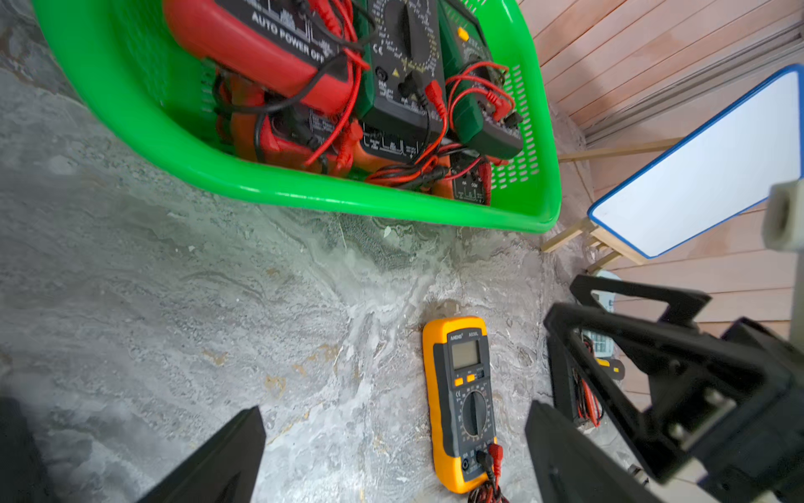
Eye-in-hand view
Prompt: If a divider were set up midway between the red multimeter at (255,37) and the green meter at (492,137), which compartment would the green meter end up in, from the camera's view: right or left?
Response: right

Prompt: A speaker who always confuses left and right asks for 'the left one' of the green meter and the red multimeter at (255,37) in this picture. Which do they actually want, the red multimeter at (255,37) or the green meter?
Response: the green meter

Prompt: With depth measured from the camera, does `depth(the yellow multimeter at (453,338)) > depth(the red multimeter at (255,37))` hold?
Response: yes

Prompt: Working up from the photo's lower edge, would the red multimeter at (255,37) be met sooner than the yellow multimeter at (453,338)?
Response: no

